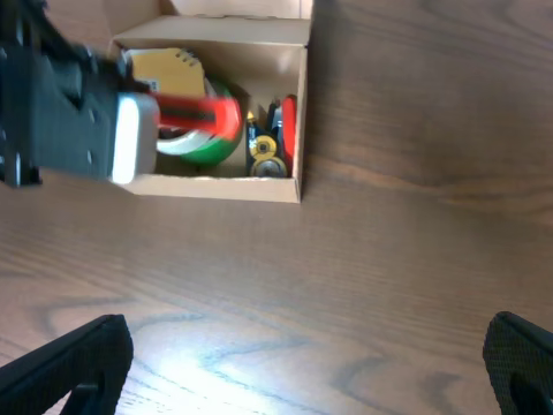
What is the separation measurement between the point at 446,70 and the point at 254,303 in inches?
14.23

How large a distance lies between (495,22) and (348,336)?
16.92 inches

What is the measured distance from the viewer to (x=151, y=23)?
0.435m

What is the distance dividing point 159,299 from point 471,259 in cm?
34.5

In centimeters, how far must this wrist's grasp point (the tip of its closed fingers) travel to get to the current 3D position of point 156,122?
14.8

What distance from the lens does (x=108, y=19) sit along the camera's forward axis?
37.7cm

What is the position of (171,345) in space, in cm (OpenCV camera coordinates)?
(-11.1, 14.7, 40.7)

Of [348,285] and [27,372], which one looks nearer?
[27,372]

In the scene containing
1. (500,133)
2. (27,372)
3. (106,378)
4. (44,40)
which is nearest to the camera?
(27,372)

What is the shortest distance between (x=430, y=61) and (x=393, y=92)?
0.064 metres

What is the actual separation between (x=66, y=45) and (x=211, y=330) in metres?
0.298

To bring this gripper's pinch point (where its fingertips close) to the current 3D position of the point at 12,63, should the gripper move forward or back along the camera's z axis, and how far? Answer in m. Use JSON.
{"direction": "forward", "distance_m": 0.102}

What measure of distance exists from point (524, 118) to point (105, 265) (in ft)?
1.698

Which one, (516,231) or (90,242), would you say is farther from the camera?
(90,242)

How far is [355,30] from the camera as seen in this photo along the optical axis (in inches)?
18.39

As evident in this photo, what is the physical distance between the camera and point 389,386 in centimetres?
37.8

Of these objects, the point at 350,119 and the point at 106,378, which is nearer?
the point at 106,378

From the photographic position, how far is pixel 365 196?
16.60 inches

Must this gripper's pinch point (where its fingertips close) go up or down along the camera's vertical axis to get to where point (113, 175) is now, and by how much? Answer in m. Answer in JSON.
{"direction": "up", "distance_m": 0.050}

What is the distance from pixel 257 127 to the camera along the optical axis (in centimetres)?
41.7

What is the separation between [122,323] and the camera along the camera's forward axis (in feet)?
0.318

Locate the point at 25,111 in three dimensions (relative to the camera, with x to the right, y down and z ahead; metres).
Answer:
(-0.125, -0.048, 0.197)

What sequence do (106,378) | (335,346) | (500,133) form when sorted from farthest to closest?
(500,133) > (335,346) > (106,378)

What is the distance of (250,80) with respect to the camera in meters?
0.421

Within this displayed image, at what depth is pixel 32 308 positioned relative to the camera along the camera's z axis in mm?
429

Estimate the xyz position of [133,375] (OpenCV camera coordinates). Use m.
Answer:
(-0.150, 0.177, 0.405)

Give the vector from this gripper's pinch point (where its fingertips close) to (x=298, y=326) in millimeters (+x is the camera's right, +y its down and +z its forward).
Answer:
(17, 93, 304)
